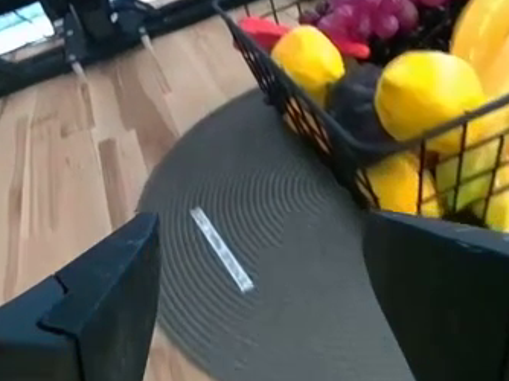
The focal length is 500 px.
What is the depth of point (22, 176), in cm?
54.4
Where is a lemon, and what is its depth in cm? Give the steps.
Position in the image: (307, 55)
Opposite edges: (294, 80), (331, 43)
Span in pixels = sqrt((331 - 294)**2 + (80 - 43)**2) = 52 px
Real span ~ 3.7 cm
Distance from the camera = focal length * real span / span in pixels = 500 * 3.7 / 52 = 35.6 cm
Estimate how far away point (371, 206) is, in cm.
32.9
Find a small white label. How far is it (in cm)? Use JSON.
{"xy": [204, 226], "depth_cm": 41.0}
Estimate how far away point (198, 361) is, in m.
0.32
